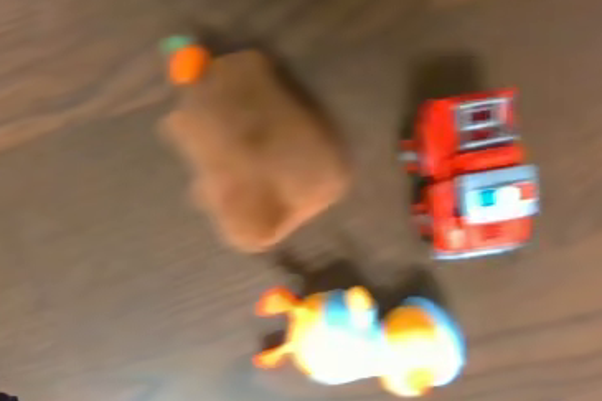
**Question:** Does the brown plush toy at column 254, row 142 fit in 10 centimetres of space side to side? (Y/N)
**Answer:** Y

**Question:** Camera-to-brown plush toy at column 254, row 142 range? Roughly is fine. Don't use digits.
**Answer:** twenty-nine centimetres

